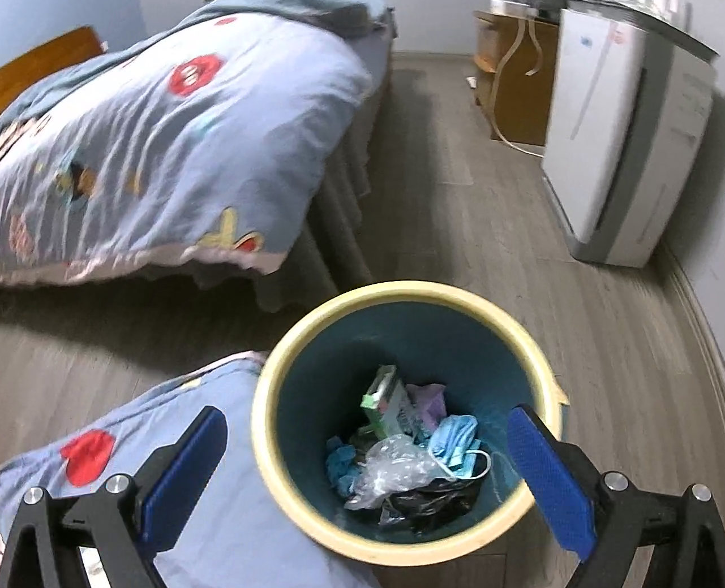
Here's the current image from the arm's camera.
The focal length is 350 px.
the spot at pixel 327,352 ↔ the white appliance seen at 626,132 distance	66.3 cm
the spot at pixel 327,352 or the wooden cabinet seen at 513,81 farther away	the wooden cabinet seen at 513,81
the blue face mask seen at 456,443 or the spot at pixel 544,393 farther away	the blue face mask seen at 456,443
depth to the white appliance seen at 626,132	46.7 cm
farther item, the bed seen at 145,132 vs the spot at pixel 585,363	the spot at pixel 585,363
depth of the spot at pixel 260,359	37.0 cm
larger camera distance the spot at pixel 230,459 or the spot at pixel 82,299	the spot at pixel 82,299
